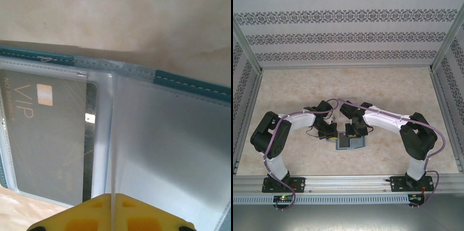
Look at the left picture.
- in-plane offset from the tool axis to the open card holder at (210, 87): right: 45 millimetres, up: 46 millimetres
- approach-axis distance from the gripper tips to the open card holder at (210, 87): 26 millimetres
